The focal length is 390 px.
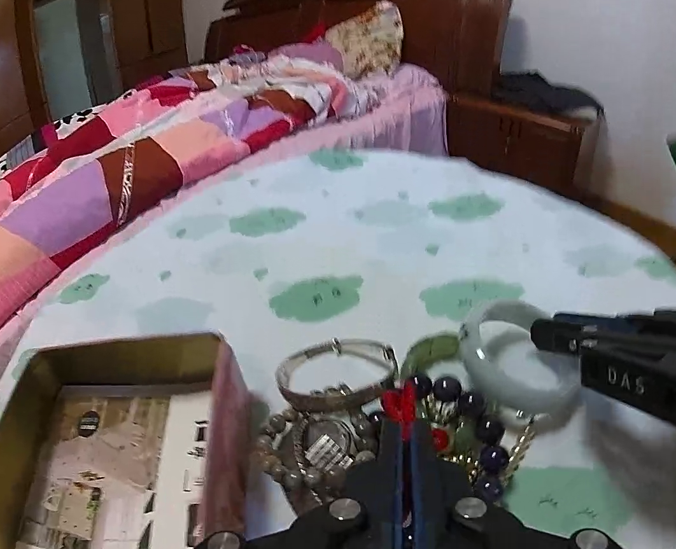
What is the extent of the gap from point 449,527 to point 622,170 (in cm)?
179.5

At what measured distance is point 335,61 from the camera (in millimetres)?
1397

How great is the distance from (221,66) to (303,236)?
1.564m

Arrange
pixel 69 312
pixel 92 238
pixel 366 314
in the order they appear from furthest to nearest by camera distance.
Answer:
1. pixel 92 238
2. pixel 69 312
3. pixel 366 314

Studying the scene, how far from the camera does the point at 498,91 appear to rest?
1326 millimetres

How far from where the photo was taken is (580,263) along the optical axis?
269 mm

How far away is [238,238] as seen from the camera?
34.4 centimetres

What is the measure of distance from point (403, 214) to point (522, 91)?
1.289 meters

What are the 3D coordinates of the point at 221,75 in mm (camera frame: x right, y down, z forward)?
(-495, -816, 1403)

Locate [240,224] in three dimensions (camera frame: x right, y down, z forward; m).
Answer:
(-0.092, -0.049, 0.362)

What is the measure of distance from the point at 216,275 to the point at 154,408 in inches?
4.97

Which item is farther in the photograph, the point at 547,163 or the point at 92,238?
the point at 547,163

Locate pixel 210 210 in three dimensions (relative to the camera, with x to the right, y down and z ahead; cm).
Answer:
(-13.4, -6.8, 39.1)

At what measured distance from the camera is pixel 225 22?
2214 mm

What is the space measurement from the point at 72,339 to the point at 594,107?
5.307ft

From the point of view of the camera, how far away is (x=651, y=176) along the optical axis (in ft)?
4.037

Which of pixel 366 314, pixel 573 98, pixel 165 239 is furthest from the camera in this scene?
pixel 573 98

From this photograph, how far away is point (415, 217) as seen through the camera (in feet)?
1.114

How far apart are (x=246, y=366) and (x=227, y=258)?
12.0 cm

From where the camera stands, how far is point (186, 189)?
84.9cm

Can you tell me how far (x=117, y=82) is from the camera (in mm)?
2473

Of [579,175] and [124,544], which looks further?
[579,175]

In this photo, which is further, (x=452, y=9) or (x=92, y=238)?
(x=452, y=9)
